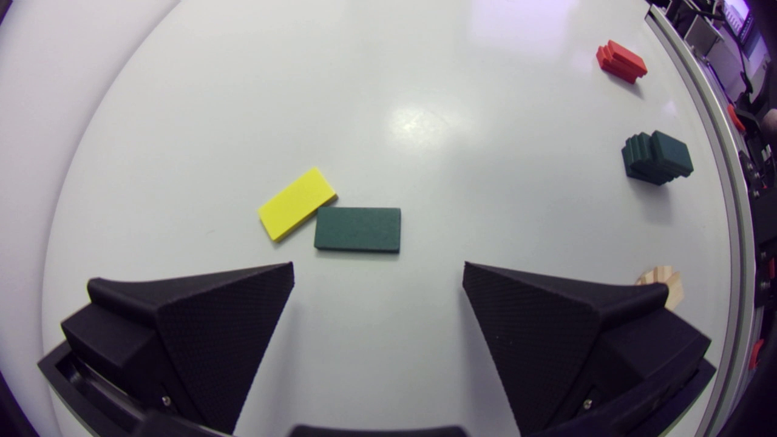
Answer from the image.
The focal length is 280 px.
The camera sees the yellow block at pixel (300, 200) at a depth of 140 mm.
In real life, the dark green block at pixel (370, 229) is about 41 mm long.
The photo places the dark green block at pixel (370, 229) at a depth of 132 mm.
